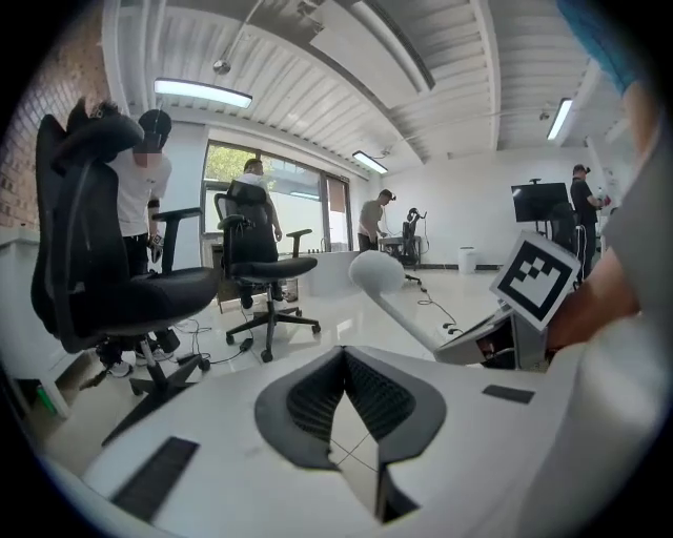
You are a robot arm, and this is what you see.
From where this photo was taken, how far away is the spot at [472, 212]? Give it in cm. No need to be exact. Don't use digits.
Two hundred ninety centimetres.
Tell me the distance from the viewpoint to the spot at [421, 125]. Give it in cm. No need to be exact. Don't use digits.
Two hundred twenty-five centimetres.
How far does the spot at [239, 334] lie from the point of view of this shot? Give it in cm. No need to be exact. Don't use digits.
One hundred six centimetres.
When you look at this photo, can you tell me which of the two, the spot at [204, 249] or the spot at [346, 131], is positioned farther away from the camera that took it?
The spot at [346, 131].
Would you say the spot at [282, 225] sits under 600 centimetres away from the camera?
Yes.
